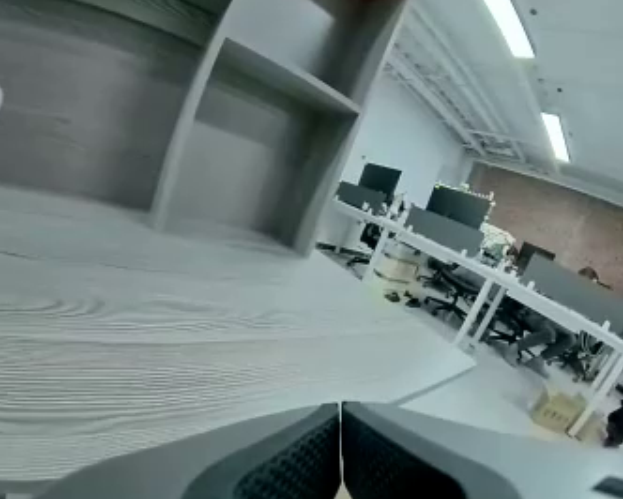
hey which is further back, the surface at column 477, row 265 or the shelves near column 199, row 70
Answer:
The surface at column 477, row 265.
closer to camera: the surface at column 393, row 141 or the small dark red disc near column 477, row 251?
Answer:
I can't tell, because I don't see any small dark red disc.
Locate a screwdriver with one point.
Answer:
I can't spot any screwdriver.
